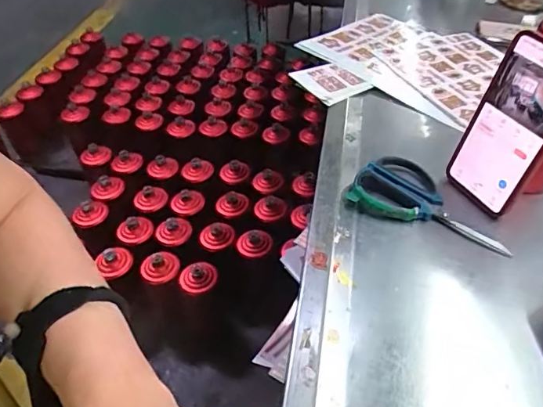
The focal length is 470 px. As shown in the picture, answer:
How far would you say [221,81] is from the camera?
1.48 meters

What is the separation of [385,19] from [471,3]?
261mm

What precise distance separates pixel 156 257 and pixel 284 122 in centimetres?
57.4

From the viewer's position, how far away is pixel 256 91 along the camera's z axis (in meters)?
1.44

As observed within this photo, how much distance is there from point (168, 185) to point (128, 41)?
810 millimetres

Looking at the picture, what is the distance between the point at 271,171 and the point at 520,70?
2.576 ft

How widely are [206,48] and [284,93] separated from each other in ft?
1.23

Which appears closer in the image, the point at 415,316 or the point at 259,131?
the point at 415,316

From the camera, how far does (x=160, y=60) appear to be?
5.176 ft

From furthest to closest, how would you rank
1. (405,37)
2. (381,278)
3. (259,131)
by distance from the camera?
(259,131)
(405,37)
(381,278)

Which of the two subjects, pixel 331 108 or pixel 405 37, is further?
pixel 405 37

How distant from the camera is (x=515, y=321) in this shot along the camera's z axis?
37.4 centimetres

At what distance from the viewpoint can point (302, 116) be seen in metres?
1.38

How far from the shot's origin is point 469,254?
43.4 centimetres

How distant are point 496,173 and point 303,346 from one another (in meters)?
0.26

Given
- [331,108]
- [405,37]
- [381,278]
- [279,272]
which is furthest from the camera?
[279,272]

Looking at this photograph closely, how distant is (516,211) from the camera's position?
0.47 meters

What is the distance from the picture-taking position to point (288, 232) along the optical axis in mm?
1033

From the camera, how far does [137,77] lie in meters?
1.54

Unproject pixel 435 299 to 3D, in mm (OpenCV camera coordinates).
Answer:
(141, 83, 400)

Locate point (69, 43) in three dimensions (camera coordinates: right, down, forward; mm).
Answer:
(-719, -571, 1697)

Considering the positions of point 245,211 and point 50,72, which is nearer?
point 245,211

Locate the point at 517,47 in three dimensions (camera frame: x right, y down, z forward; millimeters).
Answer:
(229, -146, 425)
